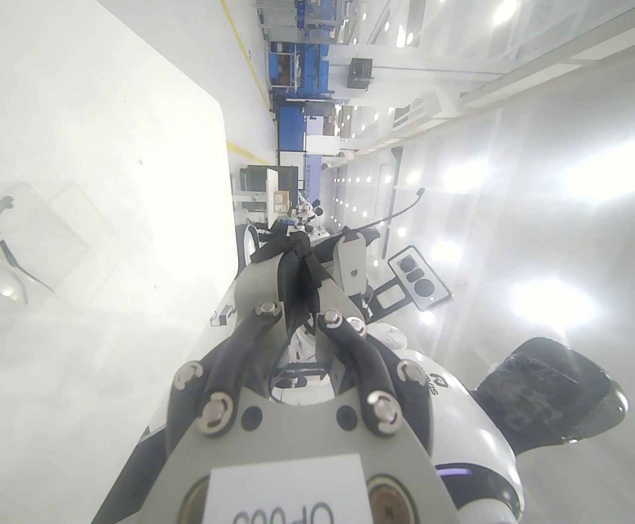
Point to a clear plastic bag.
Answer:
(49, 217)

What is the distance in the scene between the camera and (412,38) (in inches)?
185.21

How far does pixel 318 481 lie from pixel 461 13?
21.964ft

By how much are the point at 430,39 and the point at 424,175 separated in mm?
2627

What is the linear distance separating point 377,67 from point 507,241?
4.144 meters

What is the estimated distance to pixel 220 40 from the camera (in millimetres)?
2344

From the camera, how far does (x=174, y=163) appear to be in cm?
45.2

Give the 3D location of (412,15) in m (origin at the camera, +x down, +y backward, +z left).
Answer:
(-4.917, -4.444, -2.160)

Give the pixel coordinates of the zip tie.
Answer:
(397,213)

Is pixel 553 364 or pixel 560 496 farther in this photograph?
pixel 560 496

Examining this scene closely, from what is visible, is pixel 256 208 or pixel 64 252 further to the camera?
pixel 256 208

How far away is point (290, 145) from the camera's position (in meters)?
5.814

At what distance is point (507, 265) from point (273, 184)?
415.8 centimetres

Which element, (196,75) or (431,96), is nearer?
(196,75)

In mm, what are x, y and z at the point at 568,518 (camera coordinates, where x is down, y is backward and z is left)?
(3791, -3235, -3853)

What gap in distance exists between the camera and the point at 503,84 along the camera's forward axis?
3797mm

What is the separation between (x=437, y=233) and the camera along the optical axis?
4.998 meters

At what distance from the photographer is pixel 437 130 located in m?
5.147

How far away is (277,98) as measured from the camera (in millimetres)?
5157
